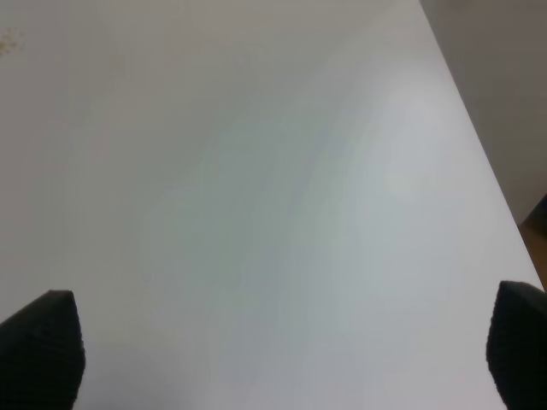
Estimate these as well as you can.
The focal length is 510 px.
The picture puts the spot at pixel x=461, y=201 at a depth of 45.5 cm.
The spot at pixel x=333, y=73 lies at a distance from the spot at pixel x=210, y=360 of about 34.4 cm.
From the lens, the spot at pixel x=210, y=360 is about 34.9 cm away.
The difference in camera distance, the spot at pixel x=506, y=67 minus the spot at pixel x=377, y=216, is 83.9 cm.
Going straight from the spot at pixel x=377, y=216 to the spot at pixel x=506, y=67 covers 103.3 cm.
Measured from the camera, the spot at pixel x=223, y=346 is 35.6 cm away.
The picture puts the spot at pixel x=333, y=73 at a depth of 56.0 cm.
